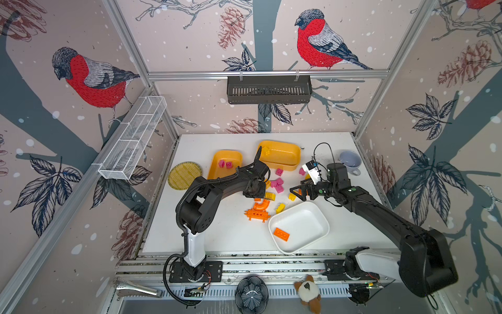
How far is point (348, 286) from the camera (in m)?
0.714
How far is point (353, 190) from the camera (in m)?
0.631
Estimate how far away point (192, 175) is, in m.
1.045
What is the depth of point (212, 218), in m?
0.541
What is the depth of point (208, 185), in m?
0.549
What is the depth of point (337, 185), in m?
0.666
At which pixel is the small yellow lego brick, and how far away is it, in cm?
(280, 208), 89.2 cm
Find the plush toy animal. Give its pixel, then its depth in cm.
(308, 290), 67.6 cm
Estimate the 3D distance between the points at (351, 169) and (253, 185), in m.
0.576
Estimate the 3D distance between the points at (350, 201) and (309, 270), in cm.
36.1
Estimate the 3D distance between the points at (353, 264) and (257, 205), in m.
0.439
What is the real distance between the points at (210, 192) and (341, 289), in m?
0.626
